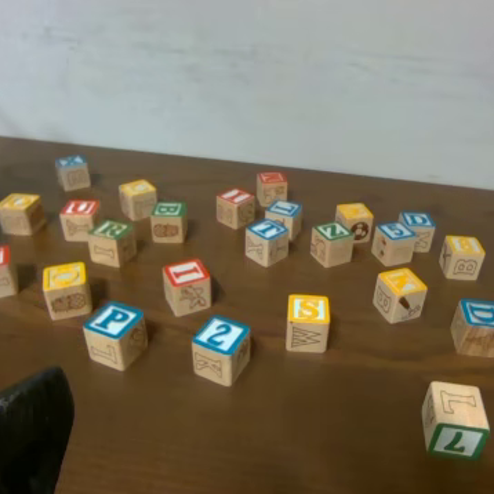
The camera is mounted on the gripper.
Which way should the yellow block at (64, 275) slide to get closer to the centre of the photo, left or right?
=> Right.
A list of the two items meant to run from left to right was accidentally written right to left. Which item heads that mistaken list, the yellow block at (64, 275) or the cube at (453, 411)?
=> The cube.
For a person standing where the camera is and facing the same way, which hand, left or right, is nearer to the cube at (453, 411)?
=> Right.
